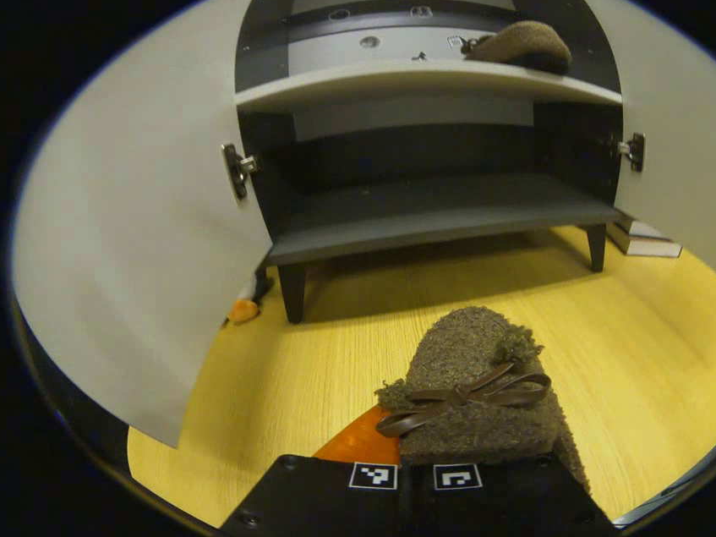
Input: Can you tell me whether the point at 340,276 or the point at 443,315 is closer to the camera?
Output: the point at 443,315
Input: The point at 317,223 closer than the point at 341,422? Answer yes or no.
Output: no
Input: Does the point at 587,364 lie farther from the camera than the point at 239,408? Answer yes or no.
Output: no
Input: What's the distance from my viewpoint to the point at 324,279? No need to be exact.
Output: 45 centimetres
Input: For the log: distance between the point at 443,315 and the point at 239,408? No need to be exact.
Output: 28 centimetres
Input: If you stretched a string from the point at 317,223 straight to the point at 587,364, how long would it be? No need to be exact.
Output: 37 centimetres
